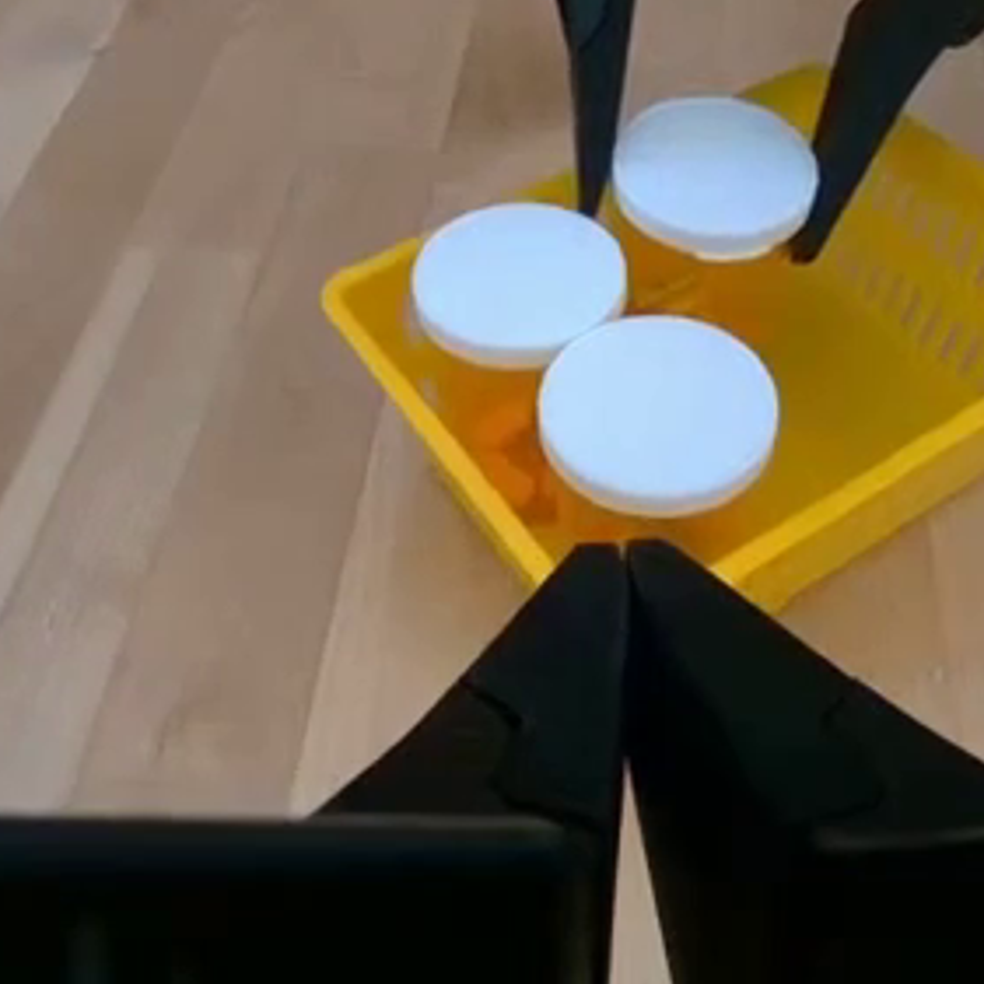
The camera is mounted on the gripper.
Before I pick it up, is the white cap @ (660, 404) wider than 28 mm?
yes

